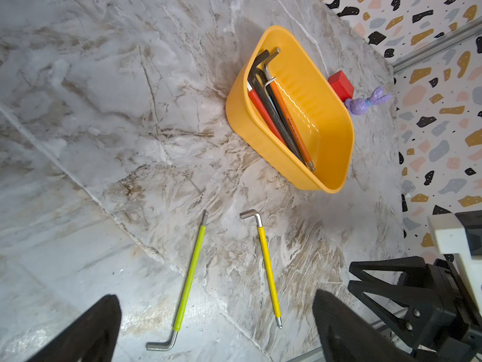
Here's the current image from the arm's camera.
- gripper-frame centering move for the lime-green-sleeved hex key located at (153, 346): 7.4 cm left, then 16.8 cm down
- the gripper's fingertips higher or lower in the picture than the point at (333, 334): higher
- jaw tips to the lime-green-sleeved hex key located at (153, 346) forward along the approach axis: 6.9 cm
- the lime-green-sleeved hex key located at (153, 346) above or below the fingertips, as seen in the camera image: below
